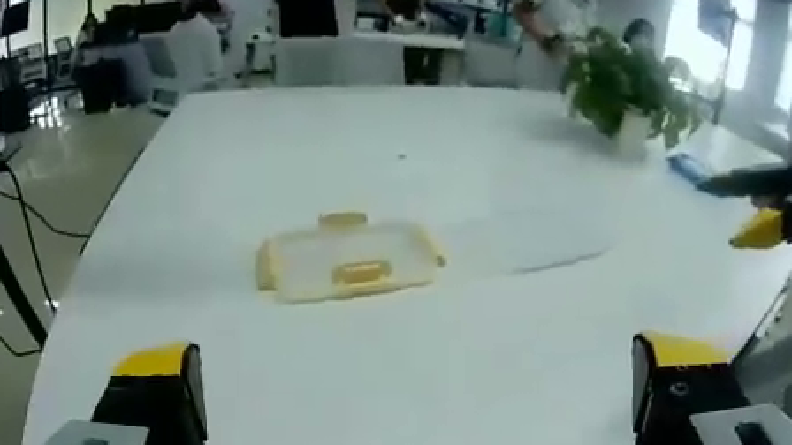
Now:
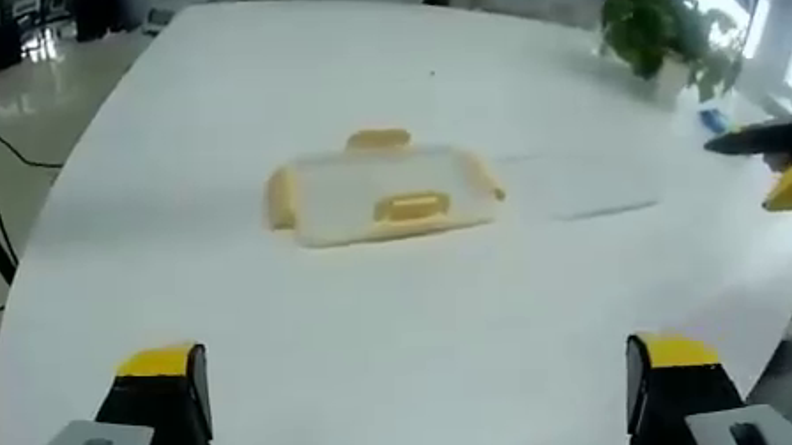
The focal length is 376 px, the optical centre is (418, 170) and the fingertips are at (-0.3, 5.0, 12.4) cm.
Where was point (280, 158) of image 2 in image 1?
[267, 231]
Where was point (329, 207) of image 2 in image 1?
[303, 272]
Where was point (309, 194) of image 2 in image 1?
[288, 263]
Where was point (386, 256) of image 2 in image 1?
[350, 311]
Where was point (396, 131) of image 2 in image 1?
[356, 214]
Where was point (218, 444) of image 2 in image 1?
out of view
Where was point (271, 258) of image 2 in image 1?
[258, 313]
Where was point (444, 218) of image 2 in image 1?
[391, 280]
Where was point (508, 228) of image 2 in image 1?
[455, 285]
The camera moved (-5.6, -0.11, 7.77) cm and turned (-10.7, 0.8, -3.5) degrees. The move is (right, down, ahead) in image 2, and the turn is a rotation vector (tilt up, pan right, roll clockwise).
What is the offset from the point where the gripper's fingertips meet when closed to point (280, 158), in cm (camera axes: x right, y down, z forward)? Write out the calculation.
In image 1: (267, 231)
Lens distortion: too large to triangulate
Depth by eye ≈ 34.0 cm
Right of the camera ≈ -13.1 cm
Down from the camera ≈ -1.2 cm
Offset = (right, down, depth) − fingertips = (-13.1, -1.2, 34.0) − (-0.3, 5.0, 12.4) = (-12.8, -6.2, 21.6) cm
Would closing now pinch that exact spot? no
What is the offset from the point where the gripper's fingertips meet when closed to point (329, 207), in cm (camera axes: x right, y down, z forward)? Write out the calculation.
In image 1: (303, 272)
Lens distortion: too large to triangulate
Depth by eye ≈ 29.6 cm
Right of the camera = (x − centre x) × depth / focal length = (329 − 418) × 29.6 / 376 = -7.0 cm
Down from the camera = (y − centre y) × depth / focal length = (207 − 170) × 29.6 / 376 = 2.9 cm
Offset = (right, down, depth) − fingertips = (-7.0, 2.9, 29.6) − (-0.3, 5.0, 12.4) = (-6.7, -2.1, 17.2) cm
Would closing now pinch that exact spot? no
